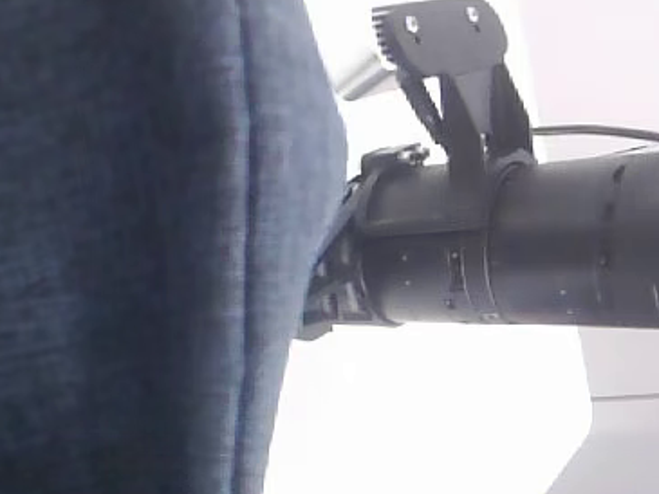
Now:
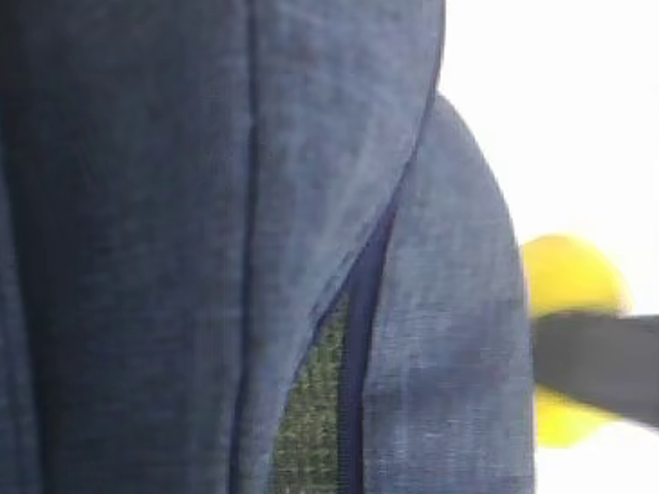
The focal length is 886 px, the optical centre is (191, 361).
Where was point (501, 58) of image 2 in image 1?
out of view
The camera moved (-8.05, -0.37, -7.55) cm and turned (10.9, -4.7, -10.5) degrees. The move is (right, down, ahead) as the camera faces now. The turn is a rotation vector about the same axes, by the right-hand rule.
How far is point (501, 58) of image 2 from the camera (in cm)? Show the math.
In image 1: out of view, so can't triangulate
Estimated depth ≈ 60.2 cm
